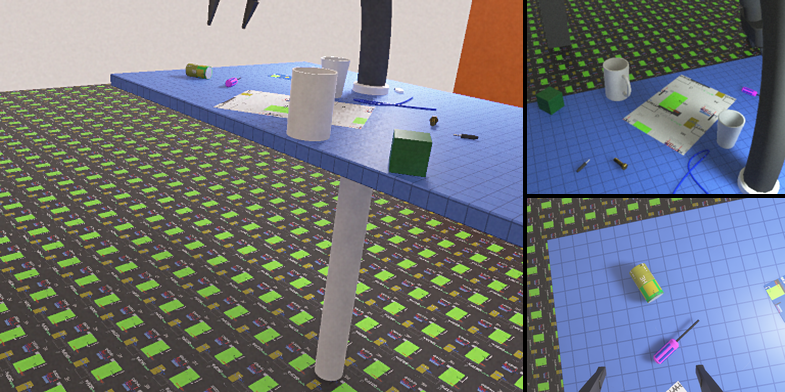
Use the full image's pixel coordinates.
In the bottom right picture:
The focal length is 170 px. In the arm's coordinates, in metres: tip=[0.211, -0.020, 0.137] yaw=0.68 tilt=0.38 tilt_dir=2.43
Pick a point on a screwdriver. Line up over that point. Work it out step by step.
Screwdriver: pixel (669, 347)
Spot straight below the gripper: (657, 343)
Error right in the picture ≈ 0.020 m
Error up in the picture ≈ -0.004 m
Picture right, in the arm's axes = (cos(yaw), sin(yaw)) = (cos(0.68), sin(0.68)) = (0.778, 0.629)
Picture up, in the arm's axes = (-sin(yaw), cos(yaw)) = (-0.629, 0.778)
Move = error right * picture right + error up * picture up = 0.020 * (0.778, 0.629) + (-0.004) * (-0.629, 0.778) = (0.018, 0.009) m
New position = tip + move = (0.211, -0.020) + (0.018, 0.009) = (0.229, -0.011) m
Distance to move = sqrt(0.018^2 + 0.009^2) = 0.02012 m
Already lined up (within 0.02 m)? 0.02012 >= 0.02, so no
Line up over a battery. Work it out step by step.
Battery: pixel (646, 282)
Spot straight below the gripper: (657, 343)
Error right in the picture ≈ -0.016 m
Error up in the picture ≈ 0.103 m
Picture right, in the arm's axes = (cos(yaw), sin(yaw)) = (cos(0.68), sin(0.68)) = (0.778, 0.629)
Picture up, in the arm's axes = (-sin(yaw), cos(yaw)) = (-0.629, 0.778)
Move = error right * picture right + error up * picture up = -0.016 * (0.778, 0.629) + 0.103 * (-0.629, 0.778) = (-0.077, 0.070) m
New position = tip + move = (0.211, -0.020) + (-0.077, 0.070) = (0.134, 0.050) m
Distance to move = sqrt((-0.077)^2 + 0.070^2) = 0.104 m
Already lined up (within 0.02 m)? 0.104 >= 0.02, so no
